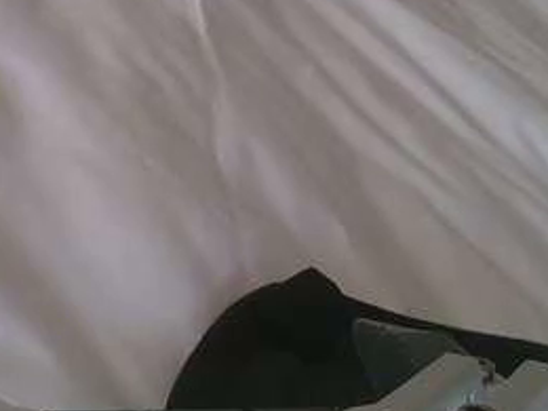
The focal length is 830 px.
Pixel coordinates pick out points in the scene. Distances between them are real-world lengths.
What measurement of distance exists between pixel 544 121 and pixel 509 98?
0.105 feet

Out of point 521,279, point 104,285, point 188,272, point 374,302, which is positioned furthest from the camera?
point 521,279

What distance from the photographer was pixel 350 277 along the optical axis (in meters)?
0.377

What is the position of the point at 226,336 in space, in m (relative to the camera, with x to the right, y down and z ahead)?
(-0.017, 0.043, 0.282)

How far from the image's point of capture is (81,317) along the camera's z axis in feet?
0.873

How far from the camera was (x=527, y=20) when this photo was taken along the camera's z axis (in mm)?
1068

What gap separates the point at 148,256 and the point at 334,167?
166 mm

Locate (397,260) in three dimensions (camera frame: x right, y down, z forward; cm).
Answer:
(5.7, 2.5, 41.6)

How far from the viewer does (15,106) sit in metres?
0.330

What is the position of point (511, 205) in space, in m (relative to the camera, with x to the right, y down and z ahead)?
(0.143, -0.001, 0.547)

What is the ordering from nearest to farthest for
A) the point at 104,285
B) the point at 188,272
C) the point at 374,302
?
the point at 104,285, the point at 188,272, the point at 374,302

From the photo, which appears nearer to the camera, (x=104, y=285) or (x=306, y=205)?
(x=104, y=285)

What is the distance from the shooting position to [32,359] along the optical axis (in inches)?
9.38

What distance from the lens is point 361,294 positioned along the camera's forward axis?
1.222ft

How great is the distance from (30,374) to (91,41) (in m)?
0.216

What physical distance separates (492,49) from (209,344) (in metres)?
0.640

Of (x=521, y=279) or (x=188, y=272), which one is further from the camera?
(x=521, y=279)

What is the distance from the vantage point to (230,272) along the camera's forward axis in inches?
12.97

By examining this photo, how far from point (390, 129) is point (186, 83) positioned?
0.556ft

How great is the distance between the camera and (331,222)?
0.402 meters

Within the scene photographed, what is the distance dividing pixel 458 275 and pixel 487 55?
402 mm

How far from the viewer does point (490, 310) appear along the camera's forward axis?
1.420 feet
